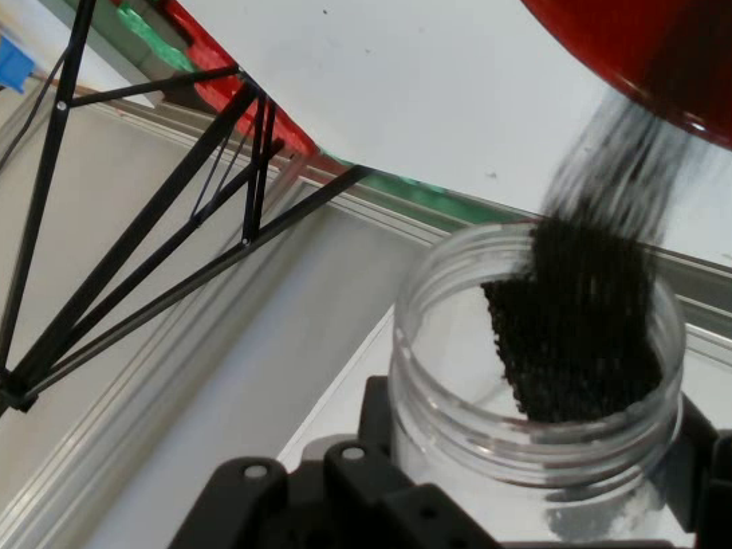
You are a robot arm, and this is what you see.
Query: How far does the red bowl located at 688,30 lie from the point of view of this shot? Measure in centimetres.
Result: 23.9
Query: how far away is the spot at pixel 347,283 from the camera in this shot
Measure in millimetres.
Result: 1032
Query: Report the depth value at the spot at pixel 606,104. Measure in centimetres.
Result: 39.2
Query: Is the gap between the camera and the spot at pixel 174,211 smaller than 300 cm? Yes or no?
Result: yes
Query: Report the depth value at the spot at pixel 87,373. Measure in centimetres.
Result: 130.3
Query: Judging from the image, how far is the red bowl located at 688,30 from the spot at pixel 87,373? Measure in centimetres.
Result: 121.4
